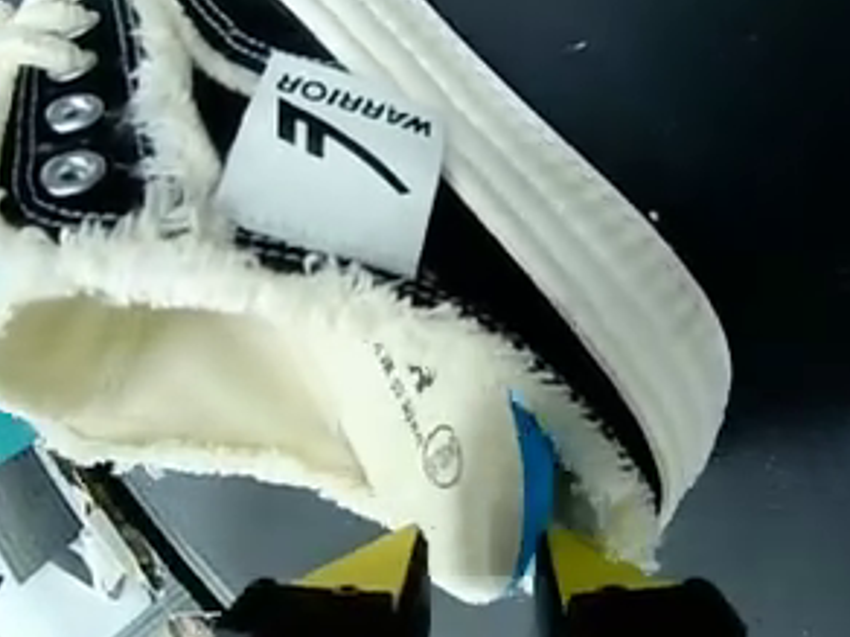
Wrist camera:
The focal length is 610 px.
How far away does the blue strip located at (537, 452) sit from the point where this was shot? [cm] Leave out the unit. 10.1
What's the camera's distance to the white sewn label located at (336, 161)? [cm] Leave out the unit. 9.8
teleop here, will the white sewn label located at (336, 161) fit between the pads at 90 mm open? yes
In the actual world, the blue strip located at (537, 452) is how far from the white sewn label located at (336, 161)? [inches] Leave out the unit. 2.3
